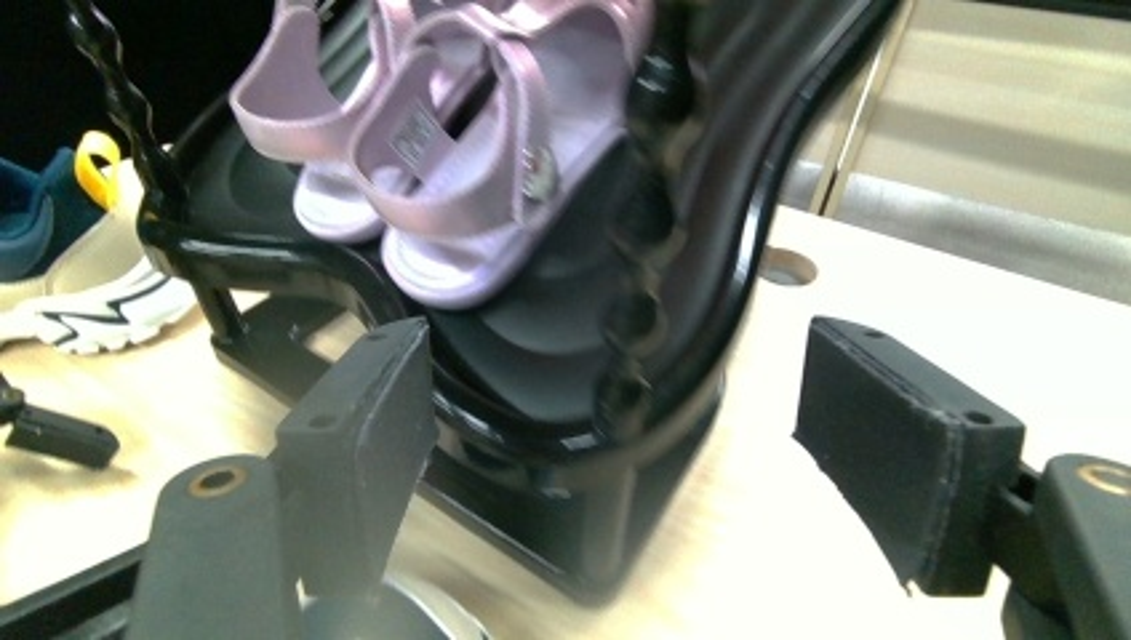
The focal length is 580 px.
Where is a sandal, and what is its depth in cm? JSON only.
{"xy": [457, 206], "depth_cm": 16.6}
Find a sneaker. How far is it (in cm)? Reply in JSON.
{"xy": [89, 300], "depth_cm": 32.2}
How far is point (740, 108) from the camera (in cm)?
23.0
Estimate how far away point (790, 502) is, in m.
0.27
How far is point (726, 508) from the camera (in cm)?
27.1
